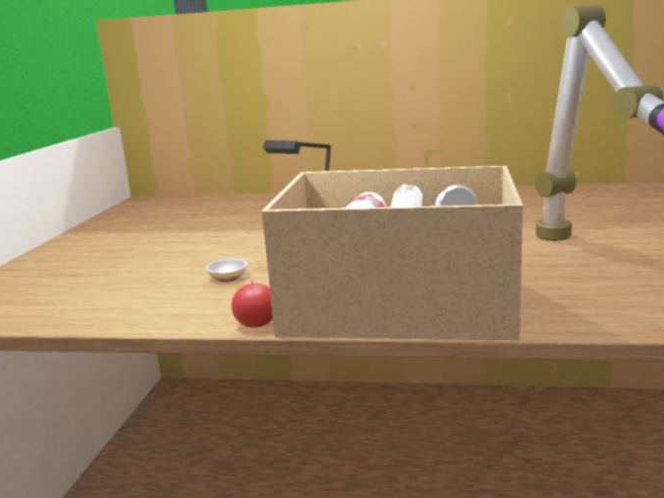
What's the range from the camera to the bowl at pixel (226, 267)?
The bowl at pixel (226, 267) sits about 1.42 m away.
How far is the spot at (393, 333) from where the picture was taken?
Depth: 1.07 m.
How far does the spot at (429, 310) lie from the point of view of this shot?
Its depth is about 1.04 m.
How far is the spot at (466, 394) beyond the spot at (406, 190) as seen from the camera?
It's 1.02 m deeper.
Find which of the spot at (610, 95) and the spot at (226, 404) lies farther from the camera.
The spot at (226, 404) is more distant.
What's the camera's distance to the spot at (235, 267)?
Somewhere near 1.42 m.
